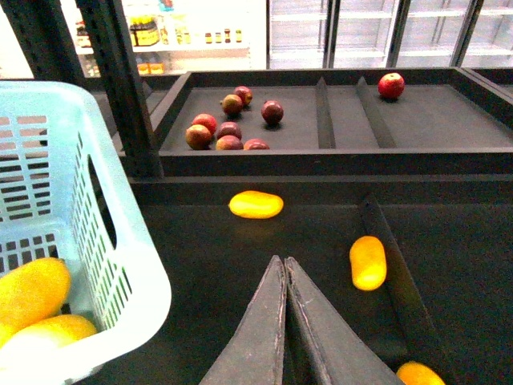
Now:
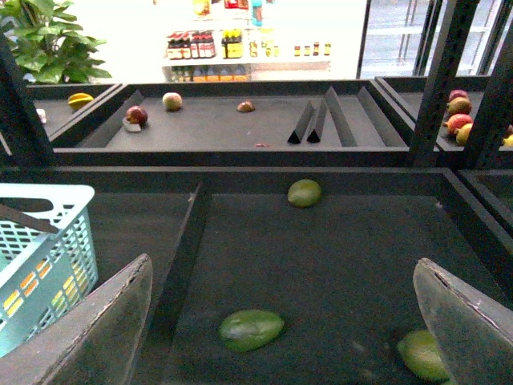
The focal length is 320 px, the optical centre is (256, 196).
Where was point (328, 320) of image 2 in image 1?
hidden
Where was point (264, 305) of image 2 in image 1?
hidden
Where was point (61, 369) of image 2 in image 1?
on the gripper
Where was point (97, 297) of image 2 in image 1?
on the gripper
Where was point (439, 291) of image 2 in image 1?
on the gripper
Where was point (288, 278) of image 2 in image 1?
hidden
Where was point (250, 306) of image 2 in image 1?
hidden
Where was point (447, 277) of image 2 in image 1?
on the gripper
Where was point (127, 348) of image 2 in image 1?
on the gripper
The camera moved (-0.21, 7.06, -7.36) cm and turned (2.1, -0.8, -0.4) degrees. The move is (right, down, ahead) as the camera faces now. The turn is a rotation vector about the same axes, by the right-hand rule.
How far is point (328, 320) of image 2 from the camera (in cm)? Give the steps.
Same point in image 1: hidden, so can't triangulate
Estimated depth ≈ 52.8 cm
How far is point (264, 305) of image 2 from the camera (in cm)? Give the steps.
Same point in image 1: hidden, so can't triangulate
Estimated depth ≈ 56.1 cm
